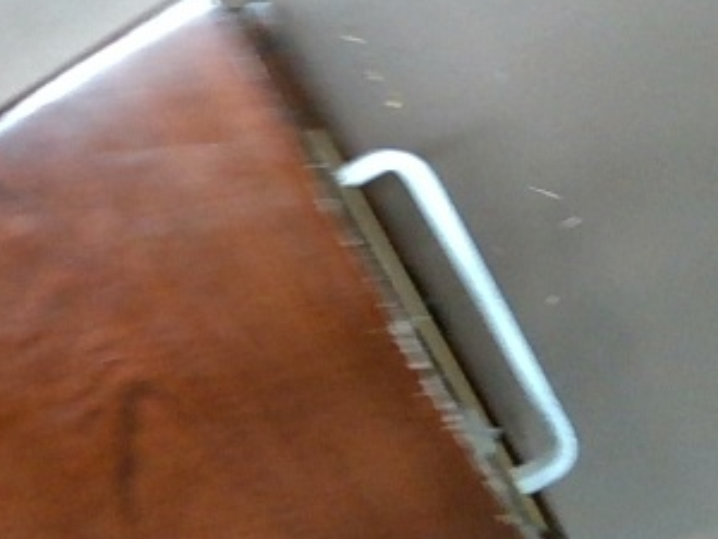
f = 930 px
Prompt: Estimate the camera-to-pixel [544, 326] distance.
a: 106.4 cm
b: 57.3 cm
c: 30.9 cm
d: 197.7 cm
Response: b

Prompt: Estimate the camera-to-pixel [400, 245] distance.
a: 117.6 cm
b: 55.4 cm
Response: b

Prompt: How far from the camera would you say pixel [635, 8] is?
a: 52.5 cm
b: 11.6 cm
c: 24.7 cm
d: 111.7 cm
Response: a

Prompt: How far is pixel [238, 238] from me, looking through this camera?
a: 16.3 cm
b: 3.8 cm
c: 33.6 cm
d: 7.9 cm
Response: c

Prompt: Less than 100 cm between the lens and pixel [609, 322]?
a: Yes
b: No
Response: a

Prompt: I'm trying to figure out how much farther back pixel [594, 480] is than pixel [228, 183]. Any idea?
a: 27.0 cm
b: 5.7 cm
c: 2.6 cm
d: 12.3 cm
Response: a

